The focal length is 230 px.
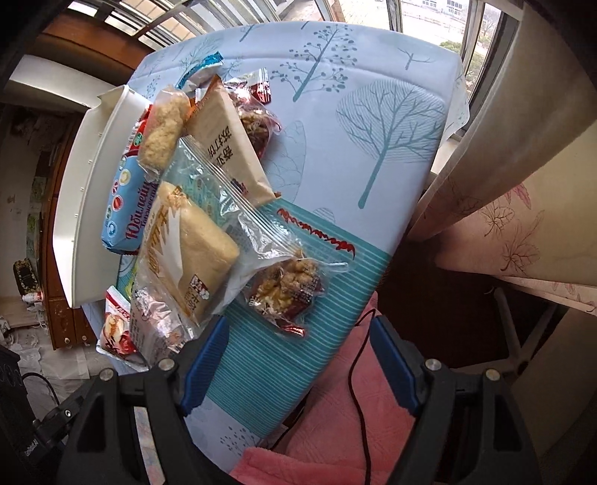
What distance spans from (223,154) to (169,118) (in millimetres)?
66

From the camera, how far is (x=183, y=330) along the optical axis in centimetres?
16.5

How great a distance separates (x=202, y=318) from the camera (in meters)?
0.162

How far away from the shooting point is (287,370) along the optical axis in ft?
0.585

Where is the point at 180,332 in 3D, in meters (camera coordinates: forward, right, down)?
(0.164, -0.099, 0.063)

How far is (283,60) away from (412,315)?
2.580ft

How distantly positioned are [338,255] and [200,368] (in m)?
0.116

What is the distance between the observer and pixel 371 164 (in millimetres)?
151

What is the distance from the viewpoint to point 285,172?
0.174m

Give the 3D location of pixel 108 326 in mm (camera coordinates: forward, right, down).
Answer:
(203, -241, 87)

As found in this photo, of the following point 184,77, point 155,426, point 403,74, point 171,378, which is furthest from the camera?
point 184,77

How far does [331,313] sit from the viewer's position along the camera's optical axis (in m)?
0.164

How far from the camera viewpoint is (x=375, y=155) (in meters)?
0.150

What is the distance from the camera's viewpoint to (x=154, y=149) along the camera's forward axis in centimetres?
14.4

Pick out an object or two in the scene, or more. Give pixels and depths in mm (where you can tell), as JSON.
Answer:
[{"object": "nut-cluster packet", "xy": [287, 290], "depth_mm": 145}, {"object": "curtain", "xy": [514, 208]}, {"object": "wooden dresser", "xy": [51, 263]}, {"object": "small table", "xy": [373, 123], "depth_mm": 149}]

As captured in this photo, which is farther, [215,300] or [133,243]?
[133,243]

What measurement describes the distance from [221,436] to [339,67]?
0.430 m

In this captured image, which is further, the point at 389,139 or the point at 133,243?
the point at 133,243
